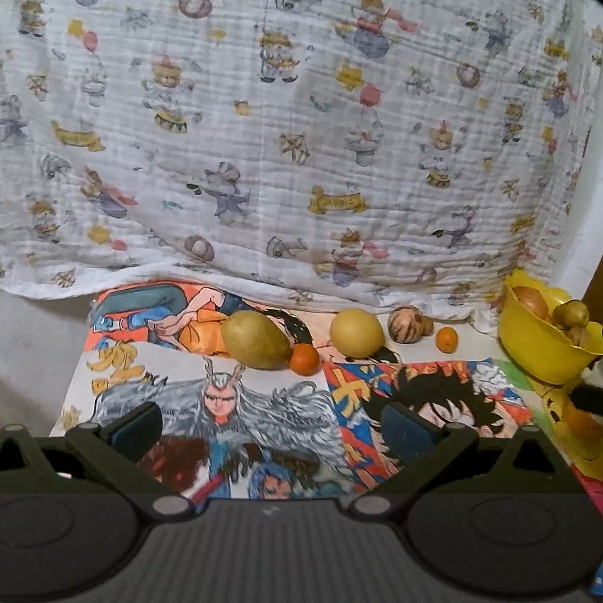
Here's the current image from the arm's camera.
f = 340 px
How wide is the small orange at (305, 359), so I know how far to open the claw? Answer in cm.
approx. 3.3 centimeters

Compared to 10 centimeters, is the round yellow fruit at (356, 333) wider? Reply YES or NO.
NO

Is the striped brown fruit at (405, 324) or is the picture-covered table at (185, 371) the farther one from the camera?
the striped brown fruit

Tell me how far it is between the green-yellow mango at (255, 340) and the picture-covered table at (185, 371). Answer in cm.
approx. 7.6 centimeters

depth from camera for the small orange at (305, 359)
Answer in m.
approx. 0.349 meters

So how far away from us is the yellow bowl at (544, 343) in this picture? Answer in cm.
approx. 35.7 centimeters

